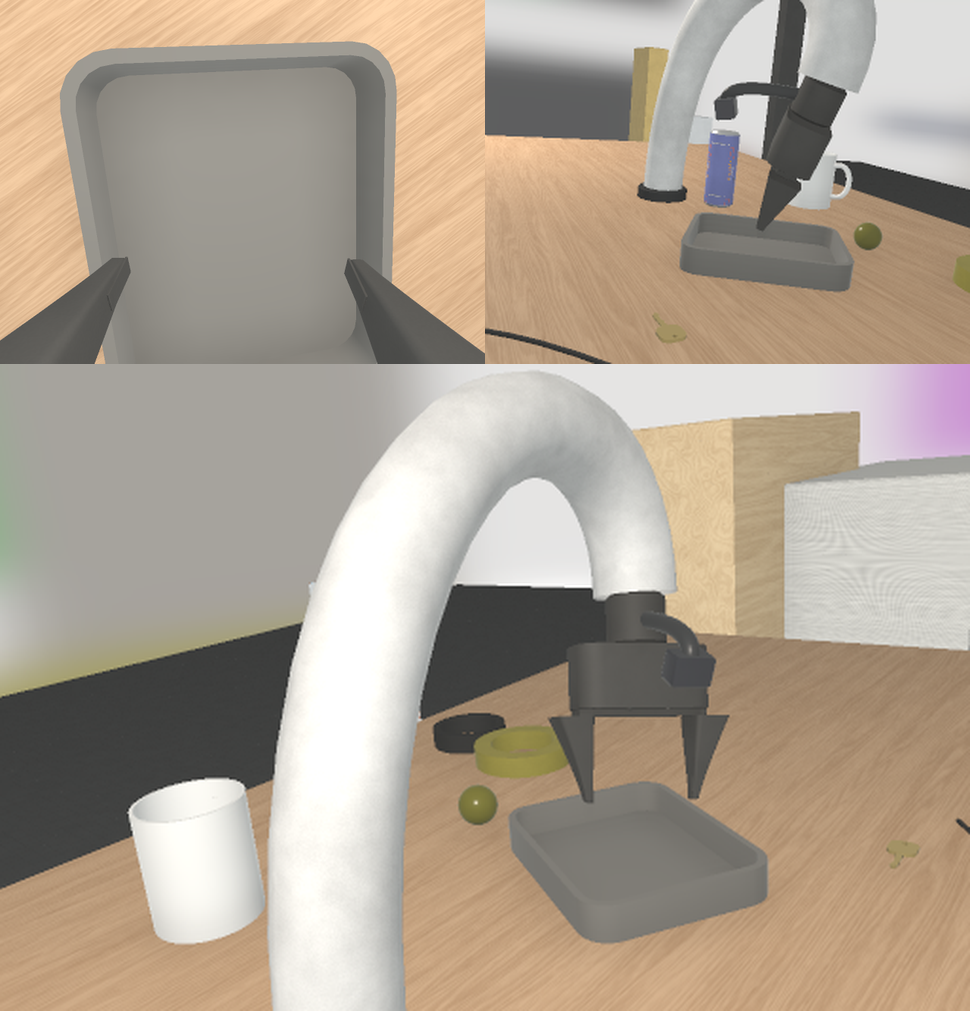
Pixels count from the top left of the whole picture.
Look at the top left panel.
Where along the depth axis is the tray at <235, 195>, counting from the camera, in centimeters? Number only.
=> 17.4
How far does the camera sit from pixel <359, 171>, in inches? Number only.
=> 7.1
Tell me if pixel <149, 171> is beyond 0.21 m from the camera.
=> Nope
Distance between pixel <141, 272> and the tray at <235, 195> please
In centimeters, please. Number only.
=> 7.2
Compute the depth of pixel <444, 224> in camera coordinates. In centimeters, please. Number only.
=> 20.5
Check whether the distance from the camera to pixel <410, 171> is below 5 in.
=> Nope
